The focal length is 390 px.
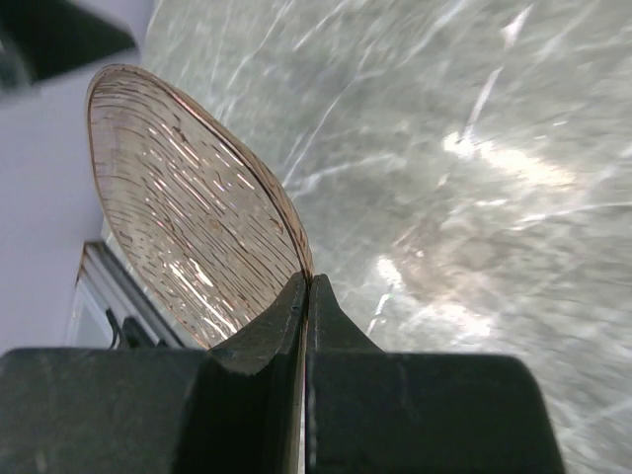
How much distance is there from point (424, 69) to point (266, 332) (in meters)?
0.261

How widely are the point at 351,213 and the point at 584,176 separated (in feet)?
0.543

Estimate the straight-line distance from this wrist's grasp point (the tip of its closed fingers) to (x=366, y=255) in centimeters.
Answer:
17.3

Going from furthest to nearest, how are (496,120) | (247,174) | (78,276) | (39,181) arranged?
(78,276) > (39,181) > (496,120) > (247,174)

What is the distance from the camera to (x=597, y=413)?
218 millimetres

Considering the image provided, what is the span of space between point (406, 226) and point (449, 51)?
129 mm

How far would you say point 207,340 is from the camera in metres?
0.214

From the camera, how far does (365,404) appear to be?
31 millimetres

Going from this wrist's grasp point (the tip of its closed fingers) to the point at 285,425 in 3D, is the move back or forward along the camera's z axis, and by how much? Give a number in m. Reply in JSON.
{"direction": "back", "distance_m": 0.086}

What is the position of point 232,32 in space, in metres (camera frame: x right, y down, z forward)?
(-0.101, -0.226, 0.429)

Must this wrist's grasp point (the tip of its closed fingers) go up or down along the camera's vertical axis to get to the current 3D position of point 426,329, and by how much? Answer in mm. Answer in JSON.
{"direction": "down", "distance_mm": 51}

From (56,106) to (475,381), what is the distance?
67.5 centimetres

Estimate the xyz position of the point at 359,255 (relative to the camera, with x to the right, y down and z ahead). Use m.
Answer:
(0.030, 0.017, 0.320)

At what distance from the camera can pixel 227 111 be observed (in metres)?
0.433

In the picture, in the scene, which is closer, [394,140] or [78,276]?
[394,140]

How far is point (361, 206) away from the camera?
0.320 metres

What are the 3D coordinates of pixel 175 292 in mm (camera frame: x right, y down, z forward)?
(-84, 33, 219)

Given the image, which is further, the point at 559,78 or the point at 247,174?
the point at 559,78

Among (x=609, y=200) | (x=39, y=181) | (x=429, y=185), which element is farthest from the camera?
(x=39, y=181)

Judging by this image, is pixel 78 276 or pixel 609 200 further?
pixel 78 276

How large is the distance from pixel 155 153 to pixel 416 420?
0.199 metres

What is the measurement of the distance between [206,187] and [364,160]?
165mm

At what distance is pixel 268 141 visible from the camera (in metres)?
0.391

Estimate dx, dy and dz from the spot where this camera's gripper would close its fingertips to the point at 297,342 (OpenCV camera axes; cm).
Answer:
(0.0, 0.4, -6.6)

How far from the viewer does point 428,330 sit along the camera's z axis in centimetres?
28.3

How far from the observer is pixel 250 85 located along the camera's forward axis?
0.409 meters

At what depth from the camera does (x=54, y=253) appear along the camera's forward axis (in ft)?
2.114
